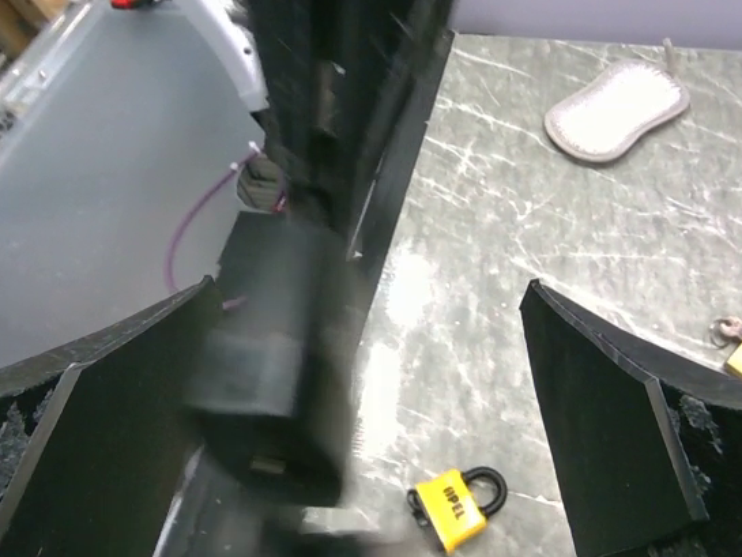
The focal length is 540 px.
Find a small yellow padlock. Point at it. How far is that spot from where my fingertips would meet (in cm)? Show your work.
Where the fingertips would meet: pixel (369, 297), depth ≈ 14.9 cm
Small yellow padlock: pixel (443, 505), depth ≈ 37.6 cm
Forward = object depth - fingertip depth = 37.6 - 14.9 = 22.7 cm
Right of the fingertips ≈ 4.4 cm
Down from the fingertips ≈ 17.5 cm
Distance = √(forward² + right² + down²) = √(22.7² + 4.4² + 17.5²) = 29.0 cm
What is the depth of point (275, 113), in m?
0.15
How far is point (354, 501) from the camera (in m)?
0.41
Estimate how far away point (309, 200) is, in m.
0.16
